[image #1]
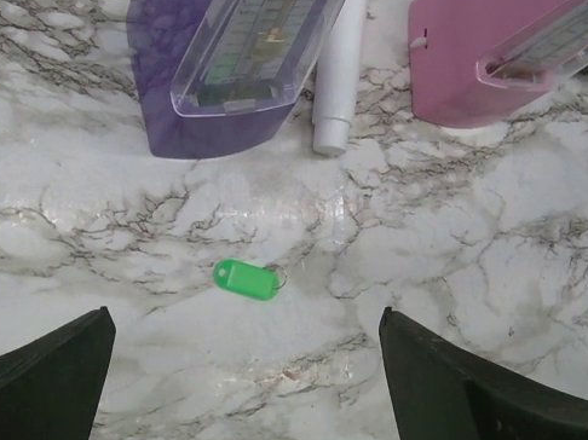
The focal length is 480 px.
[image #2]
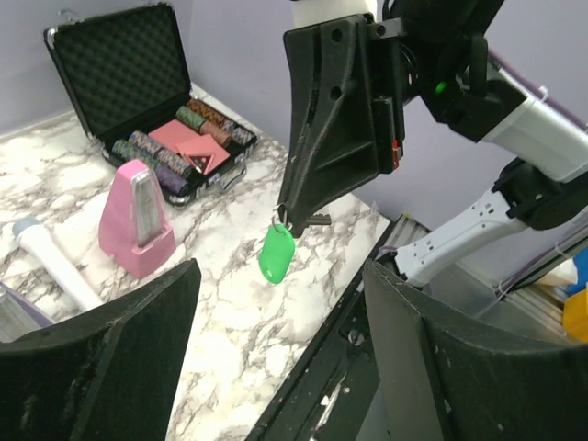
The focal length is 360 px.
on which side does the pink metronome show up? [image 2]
left
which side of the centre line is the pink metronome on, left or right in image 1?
right
